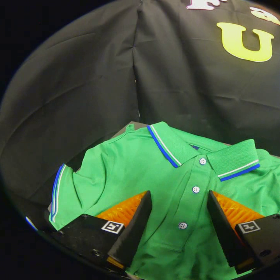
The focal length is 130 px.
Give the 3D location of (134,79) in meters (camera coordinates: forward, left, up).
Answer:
(0.652, 0.062, 0.389)

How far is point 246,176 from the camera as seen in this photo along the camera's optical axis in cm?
12.6

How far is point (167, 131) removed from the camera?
0.21 m

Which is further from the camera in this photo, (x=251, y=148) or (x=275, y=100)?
(x=275, y=100)

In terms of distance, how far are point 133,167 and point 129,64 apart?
661mm

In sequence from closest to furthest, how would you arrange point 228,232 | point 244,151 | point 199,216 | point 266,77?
1. point 228,232
2. point 199,216
3. point 244,151
4. point 266,77

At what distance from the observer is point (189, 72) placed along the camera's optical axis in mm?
564

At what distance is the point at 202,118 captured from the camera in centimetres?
69.8

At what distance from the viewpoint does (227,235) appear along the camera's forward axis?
0.164ft

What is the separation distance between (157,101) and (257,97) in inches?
22.90

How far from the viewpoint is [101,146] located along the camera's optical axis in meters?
0.25

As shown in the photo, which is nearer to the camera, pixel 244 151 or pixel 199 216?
pixel 199 216

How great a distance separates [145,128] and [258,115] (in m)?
0.66

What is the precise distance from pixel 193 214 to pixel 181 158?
0.306 ft

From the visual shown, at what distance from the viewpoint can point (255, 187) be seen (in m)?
0.11

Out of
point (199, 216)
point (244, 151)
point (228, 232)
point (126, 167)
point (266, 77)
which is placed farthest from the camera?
point (266, 77)

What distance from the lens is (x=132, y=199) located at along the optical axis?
0.12 metres

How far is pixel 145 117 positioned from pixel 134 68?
379mm

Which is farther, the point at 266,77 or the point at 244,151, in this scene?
the point at 266,77

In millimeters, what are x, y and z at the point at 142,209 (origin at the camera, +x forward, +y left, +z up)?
(107, 3, -76)

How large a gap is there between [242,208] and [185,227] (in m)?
0.07

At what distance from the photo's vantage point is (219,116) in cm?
62.3

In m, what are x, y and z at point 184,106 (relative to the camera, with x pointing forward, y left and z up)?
(0.703, -0.254, 0.235)
